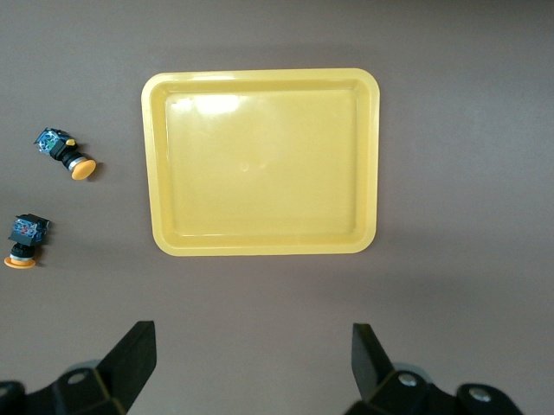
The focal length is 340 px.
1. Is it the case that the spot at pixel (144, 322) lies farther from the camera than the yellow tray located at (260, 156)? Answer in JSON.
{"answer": false}
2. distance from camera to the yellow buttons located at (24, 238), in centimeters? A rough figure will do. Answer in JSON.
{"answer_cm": 51}
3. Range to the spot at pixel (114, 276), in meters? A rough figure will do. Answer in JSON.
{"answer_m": 0.55}
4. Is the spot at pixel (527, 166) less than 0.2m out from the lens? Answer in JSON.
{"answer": false}
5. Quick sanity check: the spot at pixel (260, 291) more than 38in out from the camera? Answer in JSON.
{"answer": false}
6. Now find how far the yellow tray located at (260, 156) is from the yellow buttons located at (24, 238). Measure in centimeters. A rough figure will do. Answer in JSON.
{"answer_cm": 38}
